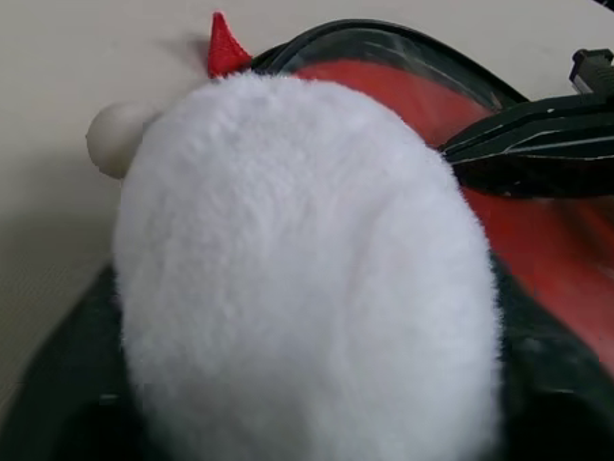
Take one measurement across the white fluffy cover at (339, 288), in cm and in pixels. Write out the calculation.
Physical size ~ 4.7 cm
Edge pixels: (121, 326), (490, 263)
Size in the image = sqrt((490 - 121)**2 + (326 - 263)**2) = 374 px
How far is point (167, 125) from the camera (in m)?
0.070
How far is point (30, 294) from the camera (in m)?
0.112
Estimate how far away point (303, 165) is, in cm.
6.3
